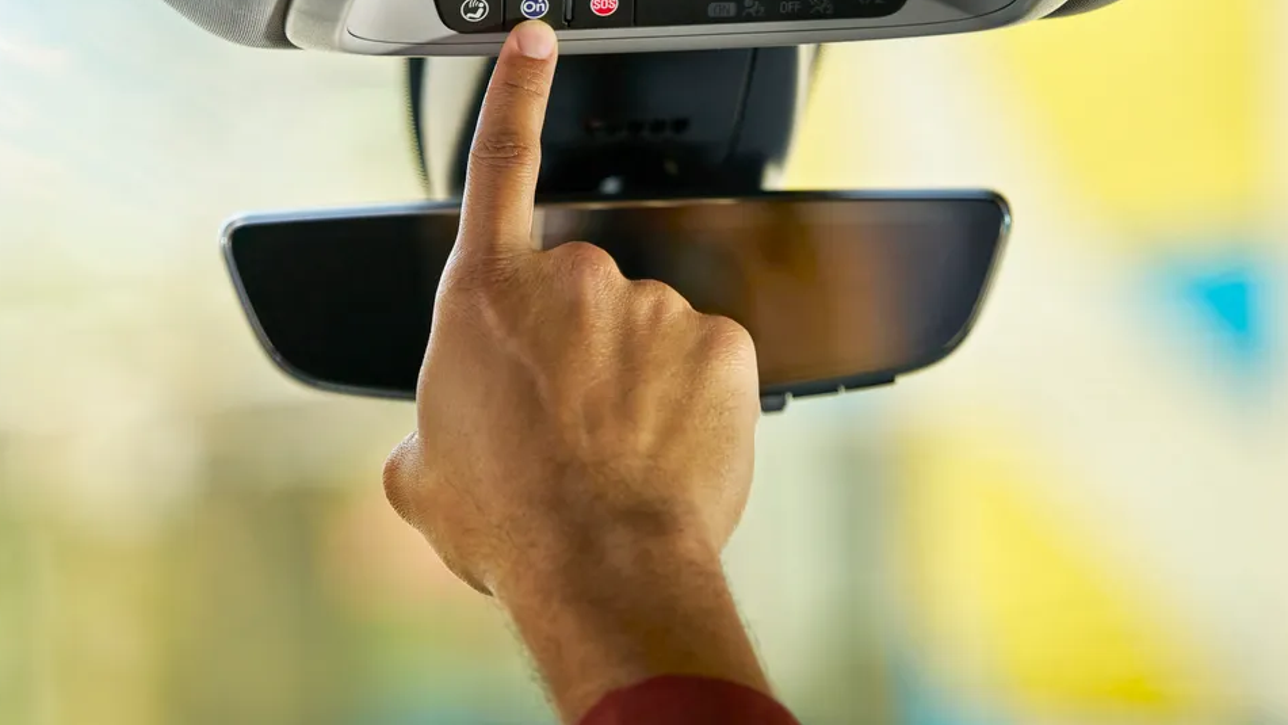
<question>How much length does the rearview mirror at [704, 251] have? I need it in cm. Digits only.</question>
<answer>24.9</answer>
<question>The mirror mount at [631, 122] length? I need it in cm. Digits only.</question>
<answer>13.6</answer>
